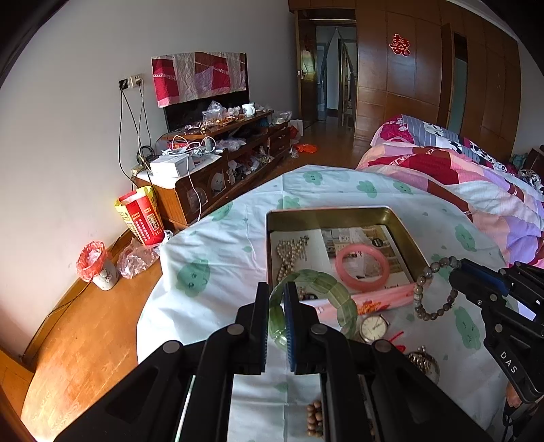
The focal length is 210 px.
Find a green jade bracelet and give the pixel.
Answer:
(326, 284)

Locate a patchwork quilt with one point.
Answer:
(476,184)

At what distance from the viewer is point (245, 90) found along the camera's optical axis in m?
1.53

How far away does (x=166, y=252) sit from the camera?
0.29 m

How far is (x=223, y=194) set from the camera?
1.34m

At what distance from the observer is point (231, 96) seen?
1431mm

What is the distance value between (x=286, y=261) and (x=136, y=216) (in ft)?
3.67

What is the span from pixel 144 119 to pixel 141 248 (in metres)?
0.82

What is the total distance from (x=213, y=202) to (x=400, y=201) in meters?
1.11

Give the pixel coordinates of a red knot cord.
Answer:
(401, 348)

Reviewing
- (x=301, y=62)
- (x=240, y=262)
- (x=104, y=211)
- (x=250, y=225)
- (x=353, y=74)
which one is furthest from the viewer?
(x=353, y=74)

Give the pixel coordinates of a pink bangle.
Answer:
(362,267)

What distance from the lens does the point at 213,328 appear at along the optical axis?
0.20m

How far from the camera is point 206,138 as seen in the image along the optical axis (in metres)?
1.08

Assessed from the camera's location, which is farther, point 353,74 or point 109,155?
point 353,74

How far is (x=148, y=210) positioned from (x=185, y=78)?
89.1 centimetres

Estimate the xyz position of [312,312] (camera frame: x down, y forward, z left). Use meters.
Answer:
(0.037, 0.094, -0.018)

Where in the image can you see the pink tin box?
(405,226)

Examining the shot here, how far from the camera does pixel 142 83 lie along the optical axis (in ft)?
2.81

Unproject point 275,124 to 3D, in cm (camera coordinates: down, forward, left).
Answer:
(-96.4, 166.3, -1.2)

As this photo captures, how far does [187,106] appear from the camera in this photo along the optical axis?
1146mm

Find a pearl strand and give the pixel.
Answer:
(287, 252)

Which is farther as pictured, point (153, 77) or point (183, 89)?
point (183, 89)
